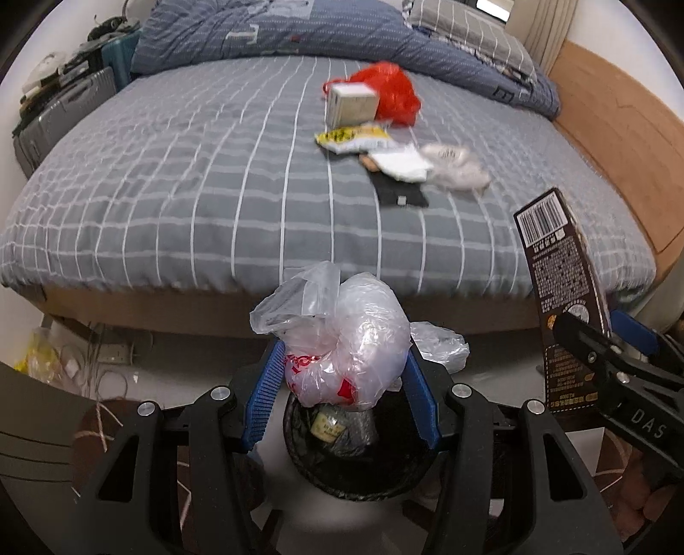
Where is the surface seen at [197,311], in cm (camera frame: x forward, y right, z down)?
(34.5, -20.8, 4.5)

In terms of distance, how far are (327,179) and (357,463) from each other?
21.38 inches

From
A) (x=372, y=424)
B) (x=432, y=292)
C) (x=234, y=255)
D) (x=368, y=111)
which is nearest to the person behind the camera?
(x=234, y=255)

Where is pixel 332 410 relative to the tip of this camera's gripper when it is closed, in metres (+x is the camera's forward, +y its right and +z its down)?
(0.426, -0.015, 0.267)

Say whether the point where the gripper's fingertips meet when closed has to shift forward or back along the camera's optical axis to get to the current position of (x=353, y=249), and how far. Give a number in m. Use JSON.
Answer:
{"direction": "forward", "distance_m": 0.125}

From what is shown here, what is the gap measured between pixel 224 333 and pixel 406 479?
409 mm

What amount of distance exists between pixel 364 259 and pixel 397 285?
0.046m

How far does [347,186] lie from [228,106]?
33.1cm

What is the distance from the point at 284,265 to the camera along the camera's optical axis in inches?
9.66

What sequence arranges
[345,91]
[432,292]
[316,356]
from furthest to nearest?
[345,91]
[432,292]
[316,356]

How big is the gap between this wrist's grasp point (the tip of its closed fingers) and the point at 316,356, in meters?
0.028

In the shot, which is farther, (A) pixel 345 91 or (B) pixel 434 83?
(B) pixel 434 83

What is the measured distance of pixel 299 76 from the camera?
21.72 inches

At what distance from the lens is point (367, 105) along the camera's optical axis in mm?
339

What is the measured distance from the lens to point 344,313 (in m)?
0.103

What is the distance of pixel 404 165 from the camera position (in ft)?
0.966

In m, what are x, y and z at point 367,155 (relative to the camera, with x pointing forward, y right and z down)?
(0.313, 0.037, -0.163)

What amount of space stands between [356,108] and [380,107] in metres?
0.047

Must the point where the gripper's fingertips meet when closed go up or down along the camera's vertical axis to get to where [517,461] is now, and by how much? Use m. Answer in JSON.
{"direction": "down", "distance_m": 0.017}

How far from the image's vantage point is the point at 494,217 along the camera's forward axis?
0.295 meters

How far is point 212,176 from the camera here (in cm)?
25.8

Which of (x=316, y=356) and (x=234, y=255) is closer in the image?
(x=316, y=356)

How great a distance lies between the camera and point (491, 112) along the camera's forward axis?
2.186 feet

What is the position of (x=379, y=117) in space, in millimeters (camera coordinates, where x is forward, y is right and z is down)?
(376, 68, -273)

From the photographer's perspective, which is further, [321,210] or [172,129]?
[172,129]

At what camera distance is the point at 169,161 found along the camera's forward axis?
0.277m

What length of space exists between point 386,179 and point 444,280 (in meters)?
0.133
